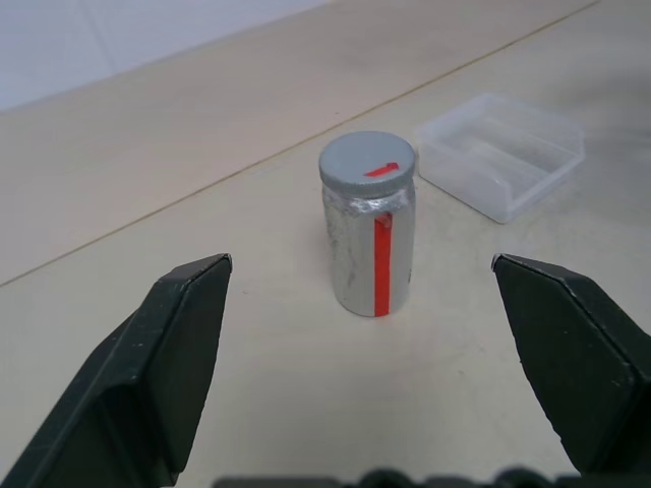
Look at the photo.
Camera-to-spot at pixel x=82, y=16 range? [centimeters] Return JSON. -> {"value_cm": 51.1}
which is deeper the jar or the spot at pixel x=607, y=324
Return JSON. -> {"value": "jar"}
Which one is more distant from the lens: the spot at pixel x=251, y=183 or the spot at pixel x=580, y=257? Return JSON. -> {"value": "spot at pixel x=251, y=183"}
